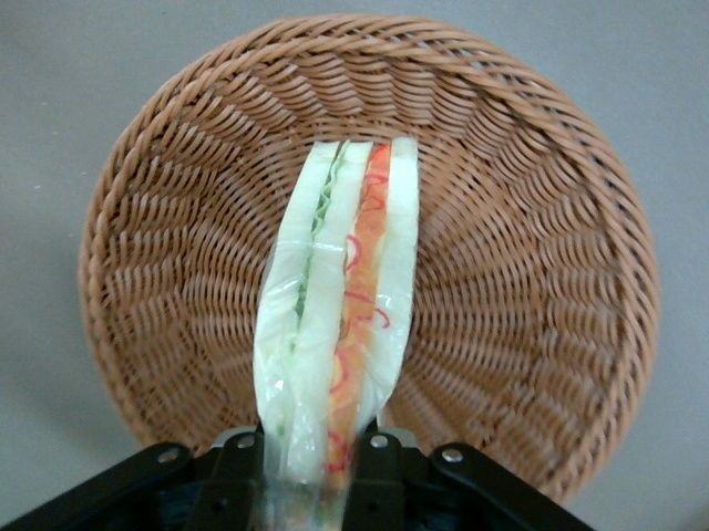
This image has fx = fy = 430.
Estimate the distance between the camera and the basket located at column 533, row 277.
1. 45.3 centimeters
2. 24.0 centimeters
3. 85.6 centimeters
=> 2.
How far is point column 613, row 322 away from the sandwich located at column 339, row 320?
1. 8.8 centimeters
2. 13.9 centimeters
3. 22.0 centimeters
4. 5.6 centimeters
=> 2.
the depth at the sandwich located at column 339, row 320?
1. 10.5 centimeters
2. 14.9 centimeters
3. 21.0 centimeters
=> 2.
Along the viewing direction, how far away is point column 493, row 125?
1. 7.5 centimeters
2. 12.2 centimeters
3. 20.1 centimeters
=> 3.
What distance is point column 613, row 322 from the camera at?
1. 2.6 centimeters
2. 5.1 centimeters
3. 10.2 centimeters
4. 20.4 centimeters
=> 4.
